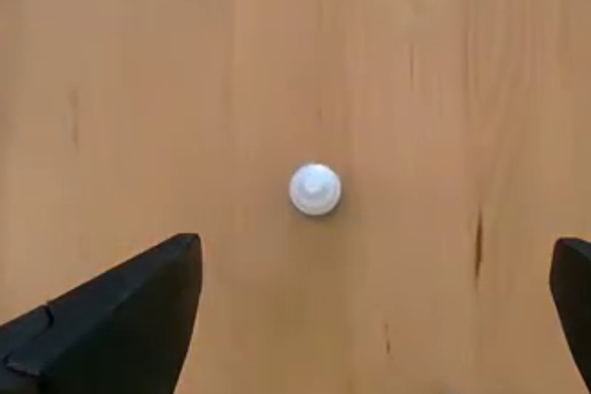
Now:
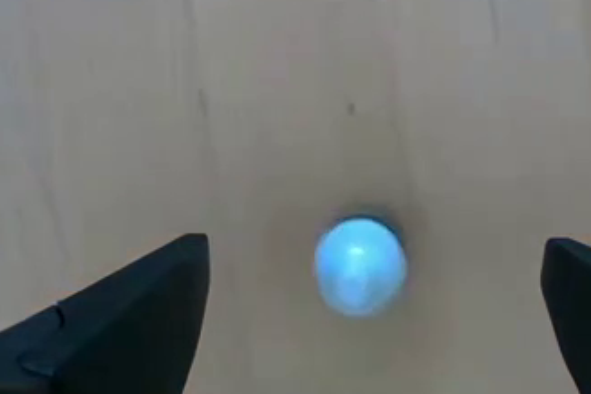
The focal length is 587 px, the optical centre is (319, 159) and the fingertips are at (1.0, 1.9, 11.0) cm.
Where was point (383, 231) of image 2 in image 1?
[332, 169]
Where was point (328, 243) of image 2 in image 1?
[301, 169]
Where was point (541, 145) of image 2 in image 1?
[430, 147]
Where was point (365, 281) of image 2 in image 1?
[321, 185]
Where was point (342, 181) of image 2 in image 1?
[307, 152]
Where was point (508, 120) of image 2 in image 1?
[412, 130]
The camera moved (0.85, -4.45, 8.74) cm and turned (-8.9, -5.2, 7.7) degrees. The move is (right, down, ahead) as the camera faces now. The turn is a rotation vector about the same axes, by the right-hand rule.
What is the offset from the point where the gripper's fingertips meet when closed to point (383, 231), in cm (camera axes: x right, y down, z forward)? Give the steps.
Match in image 1: (332, 169)
Lens distortion: small
With the camera's turn undone = (332, 169) rotated by (8.9, 5.2, -7.7) degrees = (381, 72)
Disparity in y = 72 − 231 = -159 px
Pixels from centre = 72 − 159 = -87 px
Depth = (focal length × move down − pixels from centre × move ahead) ÷ disparity = (587 × (-4.45) − (-87) × 8.74) ÷ (-159) = (-2612.15 − (-760.38)) ÷ (-159) = -1851.77 ÷ (-159) = 11.6 cm
Right of the camera = (x − centre x) × depth ÷ focal length = (383 − 319) × 11.6 ÷ 587 = 1.3 cm
Down from the camera = (y − centre y) × depth ÷ focal length = (231 − 159) × 11.6 ÷ 587 = 1.4 cm
Offset = (right, down, depth) − fingertips = (1.3, 1.4, 11.6) − (1.0, 1.9, 11.0) = (0.3, -0.5, 0.6) cm
Between the fingers? maybe
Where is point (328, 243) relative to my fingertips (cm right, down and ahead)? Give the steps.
Match in image 1: (301, 169)
Lens distortion: small
With the camera's turn undone = (301, 169) rotated by (8.9, 5.2, -7.7) degrees = (350, 76)
Disparity in y = 76 − 243 = -167 px
Pixels from centre = 76 − 159 = -83 px
Depth = (focal length × move down − pixels from centre × move ahead) ÷ disparity = (587 × (-4.45) − (-83) × 8.74) ÷ (-167) = (-2612.15 − (-725.42)) ÷ (-167) = -1886.73 ÷ (-167) = 11.3 cm
Right of the camera = (x − centre x) × depth ÷ focal length = (328 − 319) × 11.3 ÷ 587 = 0.2 cm
Down from the camera = (y − centre y) × depth ÷ focal length = (243 − 159) × 11.3 ÷ 587 = 1.6 cm
Offset = (right, down, depth) − fingertips = (0.2, 1.6, 11.3) − (1.0, 1.9, 11.0) = (-0.8, -0.3, 0.3) cm
Between the fingers? yes
